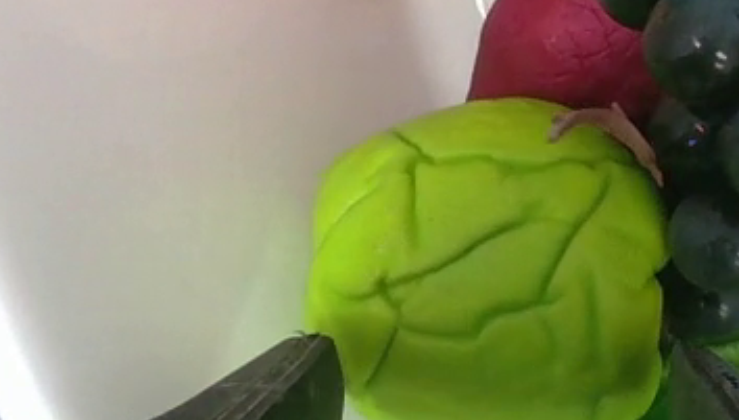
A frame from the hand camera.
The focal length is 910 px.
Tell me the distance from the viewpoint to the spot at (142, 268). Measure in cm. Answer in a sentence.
The depth is 15.1cm.

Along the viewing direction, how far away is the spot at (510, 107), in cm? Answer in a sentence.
It's about 15.1cm away.

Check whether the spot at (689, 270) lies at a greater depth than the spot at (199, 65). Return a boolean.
false

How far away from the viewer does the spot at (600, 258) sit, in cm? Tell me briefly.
Maybe 13.9cm.

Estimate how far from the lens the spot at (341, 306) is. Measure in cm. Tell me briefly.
Roughly 14.7cm from the viewpoint.

